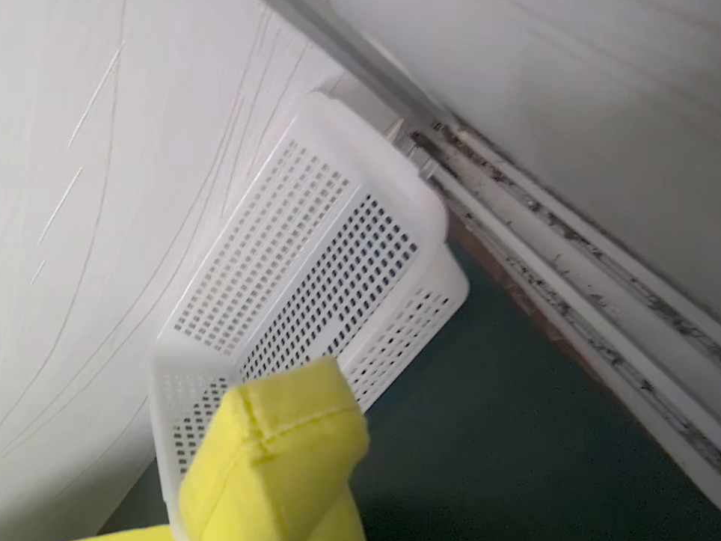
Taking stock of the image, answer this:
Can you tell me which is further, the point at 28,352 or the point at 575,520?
the point at 28,352

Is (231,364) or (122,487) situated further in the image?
(122,487)

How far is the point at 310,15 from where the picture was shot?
452 mm

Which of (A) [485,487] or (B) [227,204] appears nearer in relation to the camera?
(A) [485,487]

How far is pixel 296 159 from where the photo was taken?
1.734 ft

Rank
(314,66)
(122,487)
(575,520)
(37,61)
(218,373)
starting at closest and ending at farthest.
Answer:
1. (575,520)
2. (37,61)
3. (314,66)
4. (218,373)
5. (122,487)

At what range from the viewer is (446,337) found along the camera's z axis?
430 mm

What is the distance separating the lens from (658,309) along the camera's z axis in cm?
36.3

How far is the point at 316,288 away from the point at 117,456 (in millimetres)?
444

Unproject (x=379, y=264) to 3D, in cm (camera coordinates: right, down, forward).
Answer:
(1.3, -0.4, 49.9)

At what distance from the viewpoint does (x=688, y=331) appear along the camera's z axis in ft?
1.142

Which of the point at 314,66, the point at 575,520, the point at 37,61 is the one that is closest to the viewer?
the point at 575,520

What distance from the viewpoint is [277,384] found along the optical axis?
0.094 metres

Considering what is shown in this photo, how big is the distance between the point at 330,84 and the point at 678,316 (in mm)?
333

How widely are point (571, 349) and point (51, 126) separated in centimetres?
45.0

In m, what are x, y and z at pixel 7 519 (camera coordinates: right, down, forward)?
(-0.582, 0.386, 0.699)

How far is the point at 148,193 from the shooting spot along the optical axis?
497 millimetres

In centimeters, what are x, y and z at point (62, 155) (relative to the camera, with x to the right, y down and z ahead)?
(-28.1, -10.3, 43.6)

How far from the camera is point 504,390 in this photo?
0.384 meters

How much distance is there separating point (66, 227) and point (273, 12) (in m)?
0.280

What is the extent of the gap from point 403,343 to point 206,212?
26.4 centimetres

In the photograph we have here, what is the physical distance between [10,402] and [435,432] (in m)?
0.542

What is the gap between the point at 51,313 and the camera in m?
0.523
